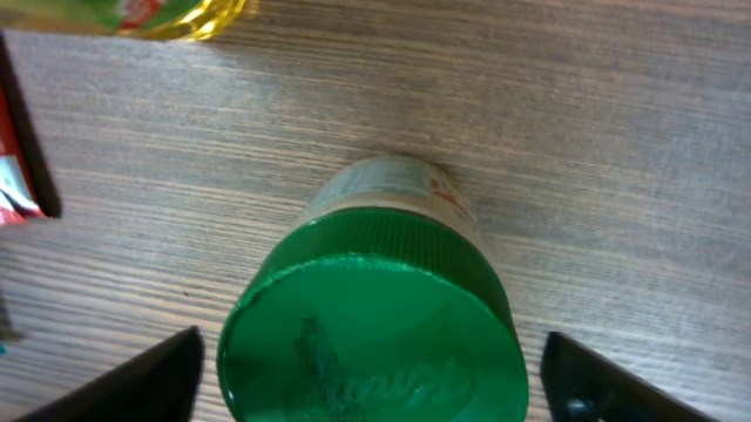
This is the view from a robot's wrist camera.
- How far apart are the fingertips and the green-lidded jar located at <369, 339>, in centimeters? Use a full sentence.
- The green-lidded jar located at <369, 339> lies roughly 2.5 cm from the fingertips.
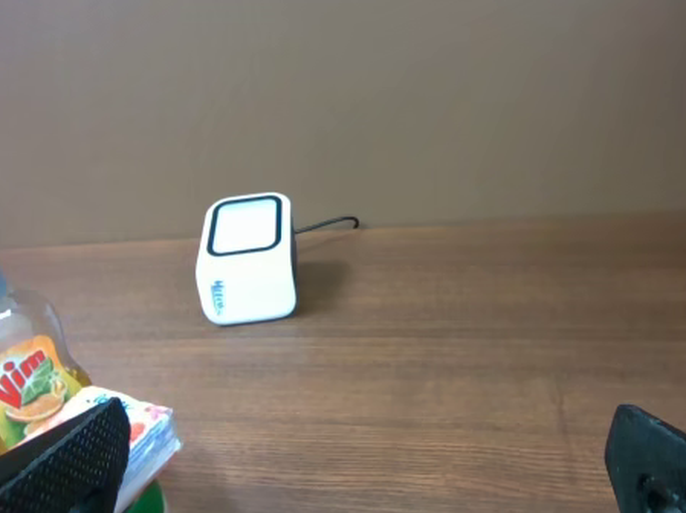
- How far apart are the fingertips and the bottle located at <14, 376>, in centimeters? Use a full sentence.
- The bottle located at <14, 376> lies roughly 27.3 cm from the fingertips.
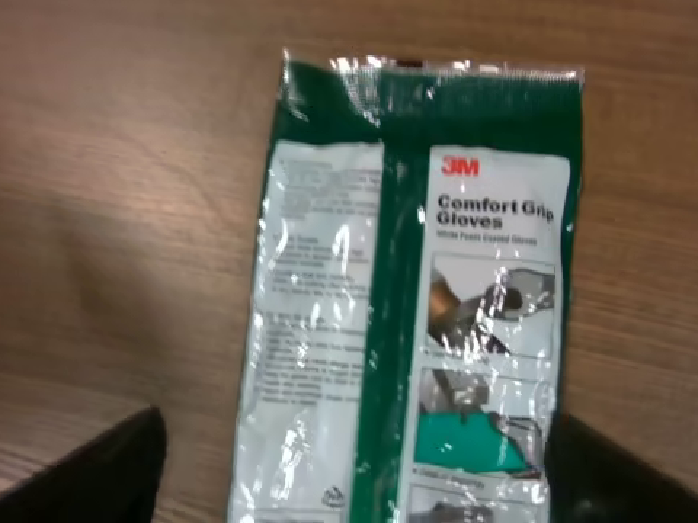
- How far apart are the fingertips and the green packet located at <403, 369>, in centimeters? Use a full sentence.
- The green packet located at <403, 369> lies roughly 11.2 cm from the fingertips.
